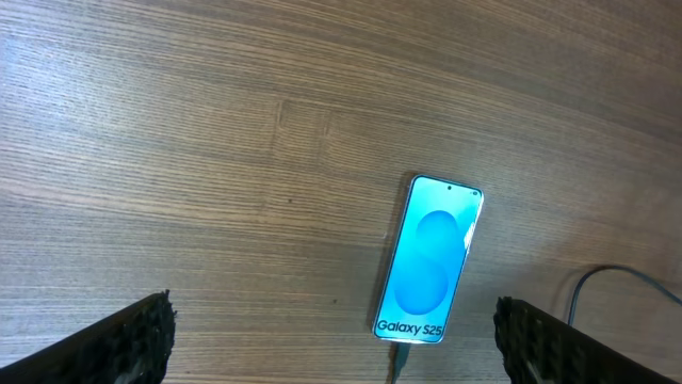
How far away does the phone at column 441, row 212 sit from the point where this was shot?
~295 millimeters.
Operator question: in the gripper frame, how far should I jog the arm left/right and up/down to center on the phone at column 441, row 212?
86 millimeters right / 73 millimeters down.
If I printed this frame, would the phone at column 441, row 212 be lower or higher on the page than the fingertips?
Higher.
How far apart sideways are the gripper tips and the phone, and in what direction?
86 millimeters right.
